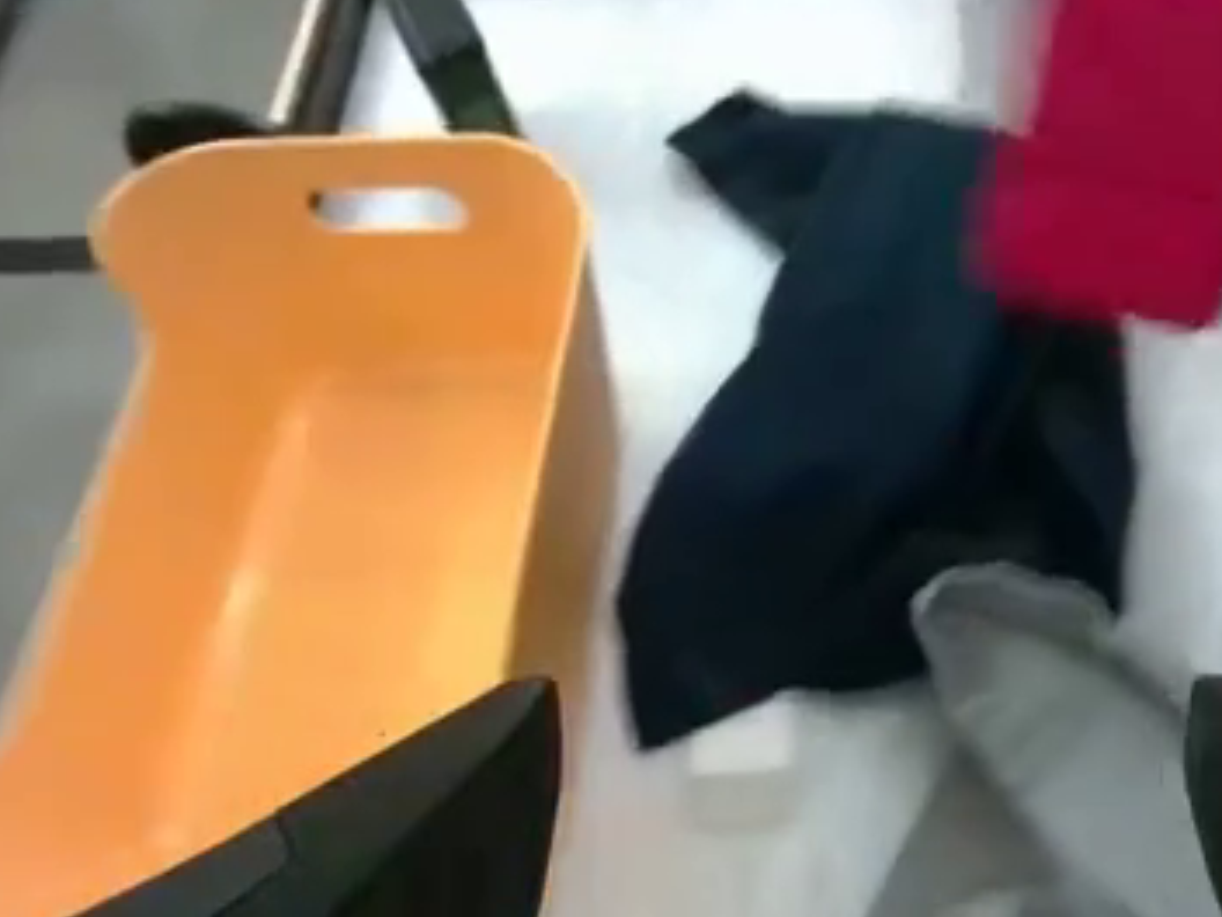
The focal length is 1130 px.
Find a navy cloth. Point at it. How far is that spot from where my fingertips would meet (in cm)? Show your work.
Where the fingertips would meet: at (886, 735), depth ≈ 11.0 cm
Navy cloth: at (900, 453), depth ≈ 41.2 cm
Ahead = object depth - fingertip depth = 41.2 - 11.0 = 30.2 cm
Right of the fingertips ≈ 3.3 cm
Down from the fingertips ≈ -5.0 cm
Total distance = √(ahead² + right² + down²) = √(30.2² + 3.3² + (-5.0)²) = 30.8 cm
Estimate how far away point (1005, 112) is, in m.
0.52
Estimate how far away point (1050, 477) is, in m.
0.41
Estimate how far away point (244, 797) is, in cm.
41.4
